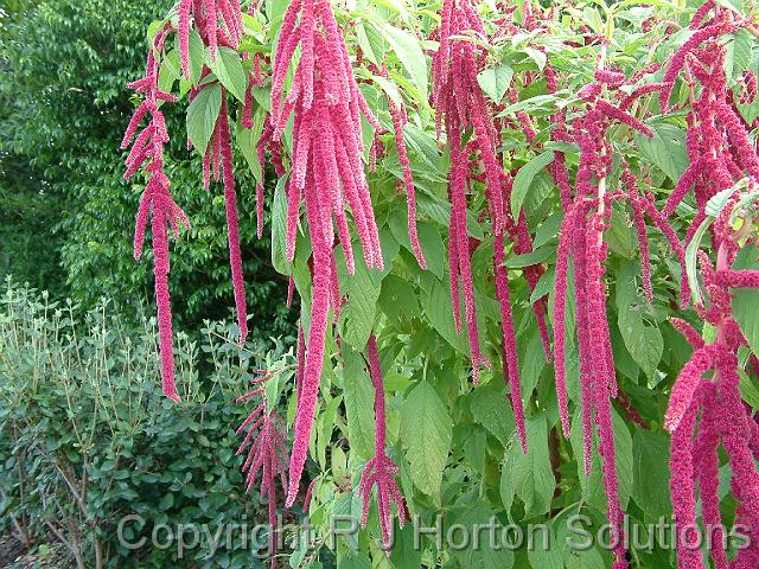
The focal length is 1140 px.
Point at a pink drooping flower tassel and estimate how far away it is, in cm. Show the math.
Position in the image: (157, 200)
Edges: (157, 33), (167, 396)
Apparent span = sqrt((167 - 157)^2 + (396 - 33)^2) = 363 px
Actual span ≈ 44.0 cm
Depth = focal length * actual span / apparent span = 1140 * 44.0 / 363 = 138.2 cm
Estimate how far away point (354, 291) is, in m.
1.660
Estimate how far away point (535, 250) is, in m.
1.616
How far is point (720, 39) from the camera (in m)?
1.336
